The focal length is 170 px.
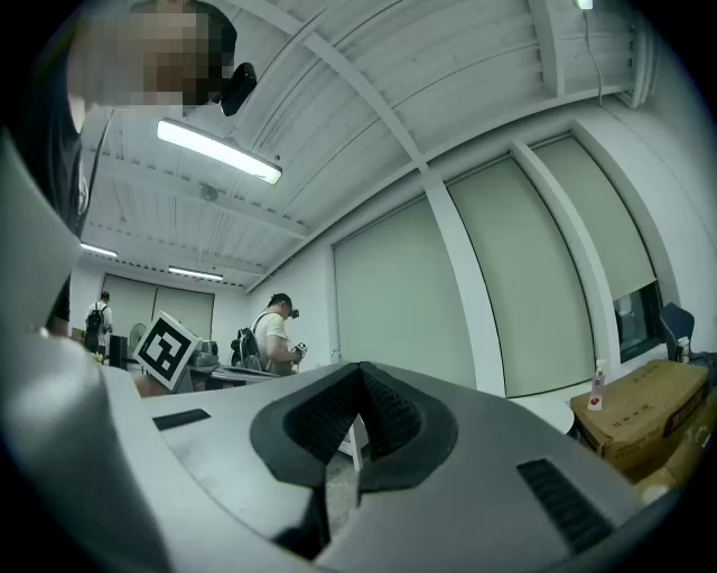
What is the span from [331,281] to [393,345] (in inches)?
47.59

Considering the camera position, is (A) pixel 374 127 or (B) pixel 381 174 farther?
(B) pixel 381 174

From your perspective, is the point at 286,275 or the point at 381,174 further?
the point at 286,275

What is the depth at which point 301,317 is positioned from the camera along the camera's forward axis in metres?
2.52

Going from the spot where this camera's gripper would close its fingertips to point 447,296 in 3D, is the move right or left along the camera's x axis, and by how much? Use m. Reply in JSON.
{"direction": "right", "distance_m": 0.770}

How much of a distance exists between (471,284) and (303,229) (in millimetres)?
2302

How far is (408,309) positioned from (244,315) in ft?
16.31

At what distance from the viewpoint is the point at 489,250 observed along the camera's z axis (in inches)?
48.16

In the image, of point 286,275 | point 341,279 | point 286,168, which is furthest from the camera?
point 286,275

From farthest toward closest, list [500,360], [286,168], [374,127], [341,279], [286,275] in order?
[286,275], [341,279], [286,168], [374,127], [500,360]

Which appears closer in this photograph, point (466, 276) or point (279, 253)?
point (466, 276)

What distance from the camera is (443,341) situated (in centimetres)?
134.9

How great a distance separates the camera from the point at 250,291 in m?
4.73

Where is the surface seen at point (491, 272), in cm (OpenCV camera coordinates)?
(107.4, -8.4, 119.4)

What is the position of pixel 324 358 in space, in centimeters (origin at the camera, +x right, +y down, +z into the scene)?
(-47.1, 97.8, 203.5)

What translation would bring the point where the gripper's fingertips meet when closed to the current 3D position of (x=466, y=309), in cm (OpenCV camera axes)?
(80.9, 15.1, 105.0)

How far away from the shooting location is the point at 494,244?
3.923 ft

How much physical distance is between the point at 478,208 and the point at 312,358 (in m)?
2.65

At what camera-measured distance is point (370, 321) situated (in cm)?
188.3

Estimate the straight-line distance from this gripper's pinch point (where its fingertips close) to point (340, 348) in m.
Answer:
2.18

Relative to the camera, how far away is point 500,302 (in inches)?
44.01

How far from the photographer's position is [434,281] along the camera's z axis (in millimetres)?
1494

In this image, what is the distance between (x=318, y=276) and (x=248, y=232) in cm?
143.3

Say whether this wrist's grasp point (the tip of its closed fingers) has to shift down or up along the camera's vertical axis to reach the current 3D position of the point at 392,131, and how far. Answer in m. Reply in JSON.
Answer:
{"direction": "up", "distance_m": 1.348}

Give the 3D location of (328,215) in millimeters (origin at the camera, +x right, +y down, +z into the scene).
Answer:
(-443, -927, 2210)

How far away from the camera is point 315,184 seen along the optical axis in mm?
1769

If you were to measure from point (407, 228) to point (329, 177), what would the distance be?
41.06 inches
